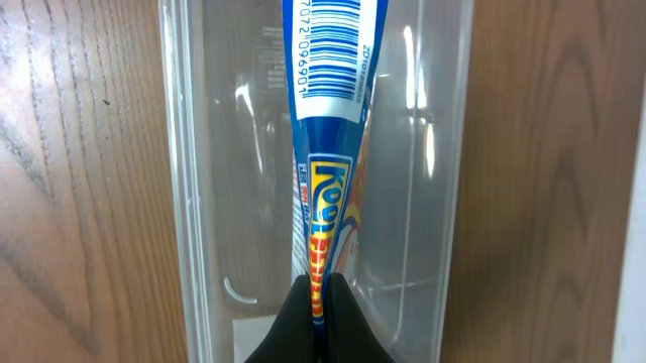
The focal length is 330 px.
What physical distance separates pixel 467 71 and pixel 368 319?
22.9 centimetres

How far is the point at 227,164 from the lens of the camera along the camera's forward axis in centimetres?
23.0

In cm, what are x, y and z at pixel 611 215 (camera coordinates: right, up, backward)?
(32.0, -3.9, -35.6)

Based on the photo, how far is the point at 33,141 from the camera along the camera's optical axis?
0.640 feet

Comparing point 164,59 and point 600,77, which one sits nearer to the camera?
point 164,59

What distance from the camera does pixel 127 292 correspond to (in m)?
0.23

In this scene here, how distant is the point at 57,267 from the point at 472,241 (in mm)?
330

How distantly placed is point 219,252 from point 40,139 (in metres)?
0.13

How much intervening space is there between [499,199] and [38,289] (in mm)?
368

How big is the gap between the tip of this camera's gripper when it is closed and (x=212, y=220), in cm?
16.0

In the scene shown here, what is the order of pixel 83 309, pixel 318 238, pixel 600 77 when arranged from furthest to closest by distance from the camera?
pixel 600 77
pixel 83 309
pixel 318 238

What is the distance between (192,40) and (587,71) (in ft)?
1.15

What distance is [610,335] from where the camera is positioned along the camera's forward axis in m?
0.40

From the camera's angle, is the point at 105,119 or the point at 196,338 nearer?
the point at 105,119

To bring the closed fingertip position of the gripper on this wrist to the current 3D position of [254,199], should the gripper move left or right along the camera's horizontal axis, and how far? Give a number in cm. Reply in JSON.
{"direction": "left", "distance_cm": 4.8}

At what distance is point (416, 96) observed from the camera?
0.857 ft

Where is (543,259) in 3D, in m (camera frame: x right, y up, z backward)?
(0.234, -0.083, -0.339)

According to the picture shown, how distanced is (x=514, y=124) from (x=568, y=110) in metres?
0.07

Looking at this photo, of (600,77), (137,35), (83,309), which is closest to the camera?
(137,35)

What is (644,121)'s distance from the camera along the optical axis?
1.112 feet

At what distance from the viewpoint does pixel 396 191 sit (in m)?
0.27

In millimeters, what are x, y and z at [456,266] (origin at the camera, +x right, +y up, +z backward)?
(129, -82, -308)

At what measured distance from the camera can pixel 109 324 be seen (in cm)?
22.8

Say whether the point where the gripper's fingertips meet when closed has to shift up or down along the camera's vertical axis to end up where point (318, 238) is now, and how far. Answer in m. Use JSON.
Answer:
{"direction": "up", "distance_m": 0.021}

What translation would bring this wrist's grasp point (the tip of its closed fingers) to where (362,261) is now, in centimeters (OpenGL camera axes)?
(3.6, -3.4, -18.2)

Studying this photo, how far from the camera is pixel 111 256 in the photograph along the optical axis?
220 millimetres
